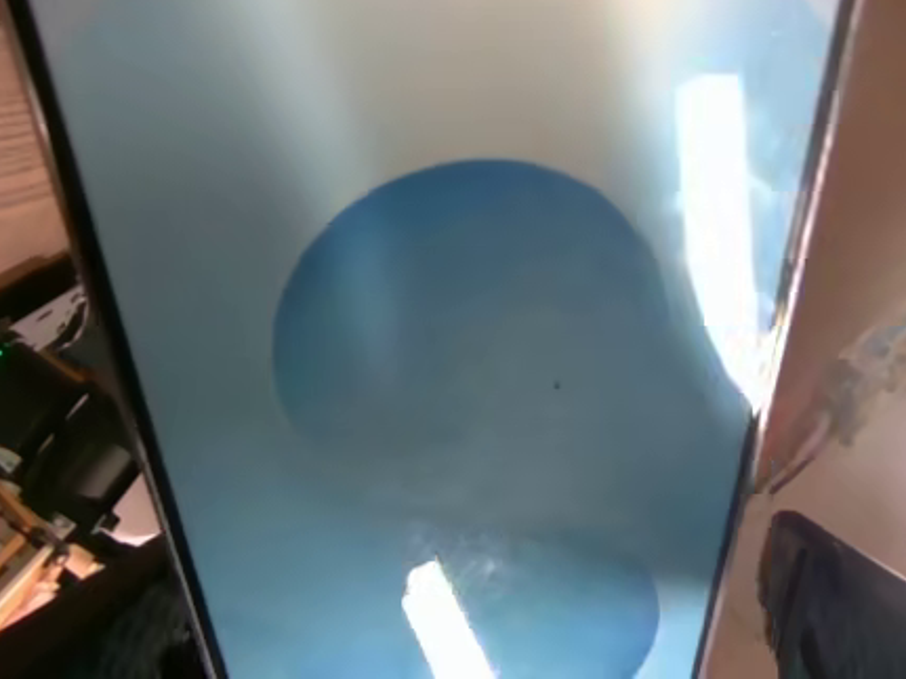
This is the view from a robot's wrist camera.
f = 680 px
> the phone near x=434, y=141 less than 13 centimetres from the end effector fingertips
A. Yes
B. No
A
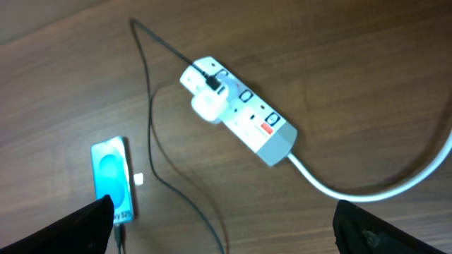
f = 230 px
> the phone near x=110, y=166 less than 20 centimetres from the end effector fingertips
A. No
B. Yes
A
